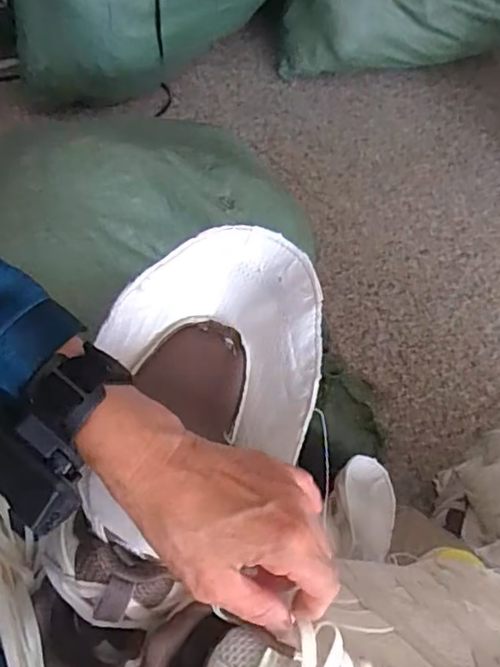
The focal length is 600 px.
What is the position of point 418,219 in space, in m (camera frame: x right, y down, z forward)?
(0.347, -0.233, 1.264)

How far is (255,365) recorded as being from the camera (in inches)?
16.72

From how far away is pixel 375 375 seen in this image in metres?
1.068

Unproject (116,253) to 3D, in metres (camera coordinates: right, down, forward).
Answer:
(-0.154, -0.090, 0.679)

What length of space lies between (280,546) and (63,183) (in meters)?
0.519

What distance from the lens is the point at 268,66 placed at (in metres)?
1.469

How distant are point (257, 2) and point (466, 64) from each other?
21.27 inches

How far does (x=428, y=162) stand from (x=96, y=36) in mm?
762

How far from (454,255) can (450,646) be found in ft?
3.181

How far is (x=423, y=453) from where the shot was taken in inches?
39.44

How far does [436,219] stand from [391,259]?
0.491 ft

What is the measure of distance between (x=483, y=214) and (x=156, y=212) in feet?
2.750

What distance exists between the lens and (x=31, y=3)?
4.060 feet

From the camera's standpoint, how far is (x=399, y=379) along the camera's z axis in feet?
3.510

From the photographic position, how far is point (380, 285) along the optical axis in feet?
3.850

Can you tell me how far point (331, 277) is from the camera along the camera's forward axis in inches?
45.97

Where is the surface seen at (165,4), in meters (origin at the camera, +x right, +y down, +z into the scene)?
(-0.171, -0.656, 1.208)

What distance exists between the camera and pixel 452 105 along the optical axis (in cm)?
146.7
